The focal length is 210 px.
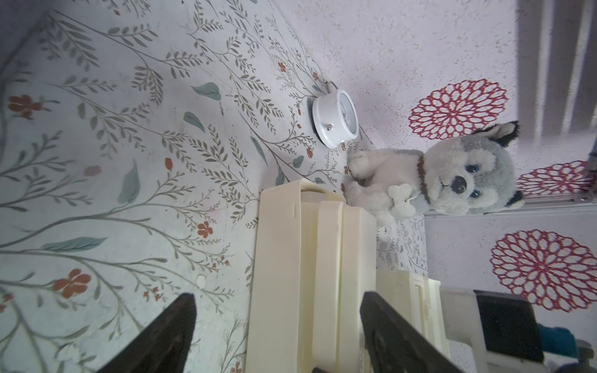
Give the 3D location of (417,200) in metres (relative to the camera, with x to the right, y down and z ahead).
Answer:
(0.220, 0.024, 0.343)

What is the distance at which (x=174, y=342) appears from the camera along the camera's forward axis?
7.7 cm

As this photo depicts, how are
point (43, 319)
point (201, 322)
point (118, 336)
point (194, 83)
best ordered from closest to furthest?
point (43, 319), point (118, 336), point (201, 322), point (194, 83)

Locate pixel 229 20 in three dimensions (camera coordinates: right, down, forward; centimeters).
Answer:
(-6.6, -18.5, 25.0)

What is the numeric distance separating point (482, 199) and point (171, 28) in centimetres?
42.8

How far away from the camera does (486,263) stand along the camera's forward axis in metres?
0.69

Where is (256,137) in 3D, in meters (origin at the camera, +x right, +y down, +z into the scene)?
(-0.035, -0.056, 0.262)

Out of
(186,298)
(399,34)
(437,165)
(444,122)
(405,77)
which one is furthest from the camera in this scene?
(444,122)

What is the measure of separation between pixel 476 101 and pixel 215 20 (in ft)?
1.76

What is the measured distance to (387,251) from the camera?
20.12 inches

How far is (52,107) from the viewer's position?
132 millimetres

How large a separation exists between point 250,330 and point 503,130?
0.42 m

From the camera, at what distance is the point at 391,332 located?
0.07 m

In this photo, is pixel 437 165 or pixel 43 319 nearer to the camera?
pixel 43 319

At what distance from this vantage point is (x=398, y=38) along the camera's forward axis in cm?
37.8

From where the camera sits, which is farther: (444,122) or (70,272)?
(444,122)

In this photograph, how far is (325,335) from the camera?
17.2 cm

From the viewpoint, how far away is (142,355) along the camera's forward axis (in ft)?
0.20

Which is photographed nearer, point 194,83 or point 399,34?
point 194,83

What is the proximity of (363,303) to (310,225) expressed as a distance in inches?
4.38

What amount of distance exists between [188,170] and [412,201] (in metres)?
0.34

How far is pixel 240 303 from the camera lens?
0.695ft

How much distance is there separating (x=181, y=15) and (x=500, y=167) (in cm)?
42.6
